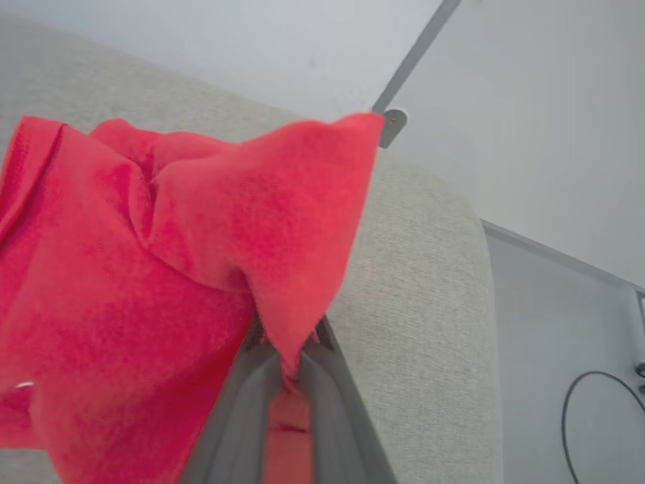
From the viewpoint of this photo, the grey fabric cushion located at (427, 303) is 29 centimetres away.
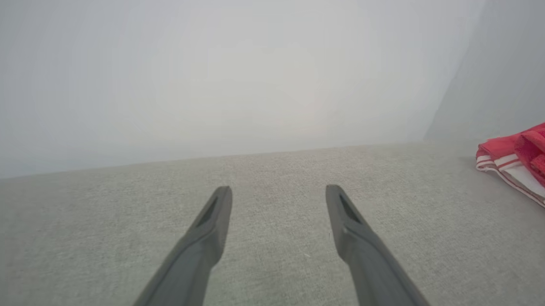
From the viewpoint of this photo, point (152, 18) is 35 centimetres away.
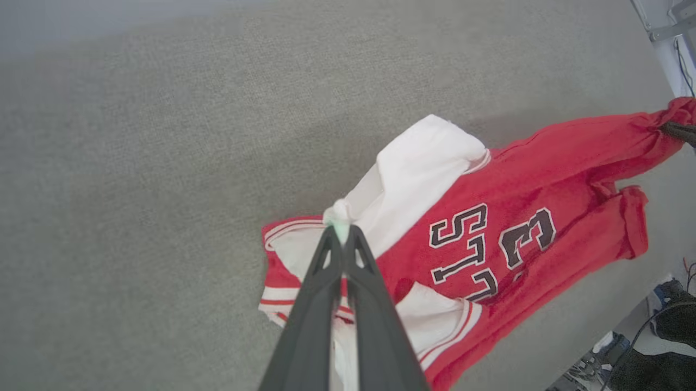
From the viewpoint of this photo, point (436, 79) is 28 centimetres away.
